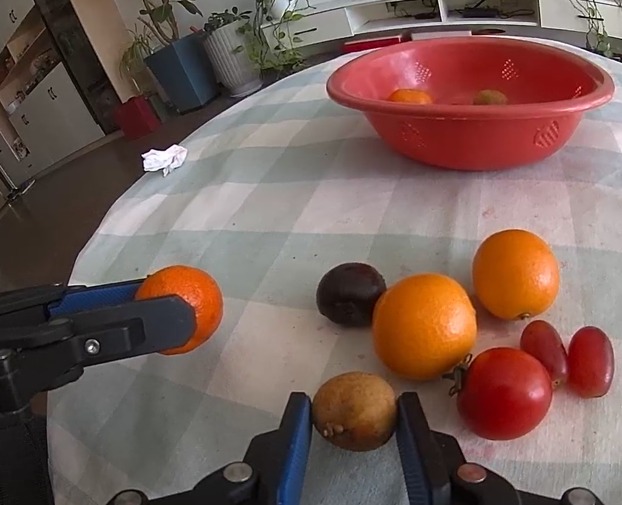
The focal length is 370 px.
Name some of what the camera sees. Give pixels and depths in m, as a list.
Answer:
- red colander bowl (471, 147): 0.184 m
- brownish round fruit (355, 422): 0.102 m
- dark purple fruit (350, 293): 0.150 m
- tomato (504, 391): 0.095 m

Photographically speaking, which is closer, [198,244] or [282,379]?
[282,379]

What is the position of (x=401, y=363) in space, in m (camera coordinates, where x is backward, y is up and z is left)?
(-0.120, -0.038, -0.031)

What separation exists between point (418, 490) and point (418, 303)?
0.208 ft

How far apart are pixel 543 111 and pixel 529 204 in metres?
0.059

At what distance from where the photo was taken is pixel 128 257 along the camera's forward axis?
0.277 metres

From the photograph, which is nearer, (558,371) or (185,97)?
(558,371)

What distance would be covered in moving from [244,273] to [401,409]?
131 millimetres

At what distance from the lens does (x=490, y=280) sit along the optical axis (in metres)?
0.129

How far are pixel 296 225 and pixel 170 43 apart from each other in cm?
251.1

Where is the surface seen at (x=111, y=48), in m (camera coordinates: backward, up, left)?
(-2.387, 1.718, 1.643)

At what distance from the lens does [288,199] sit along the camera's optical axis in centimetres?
25.3

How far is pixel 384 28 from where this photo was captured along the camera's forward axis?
5.767 feet

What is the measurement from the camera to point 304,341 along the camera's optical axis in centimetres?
16.4

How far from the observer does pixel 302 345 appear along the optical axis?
163mm

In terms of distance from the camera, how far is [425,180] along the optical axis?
223mm

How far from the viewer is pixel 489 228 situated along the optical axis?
0.179 meters

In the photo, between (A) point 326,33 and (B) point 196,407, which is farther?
(A) point 326,33
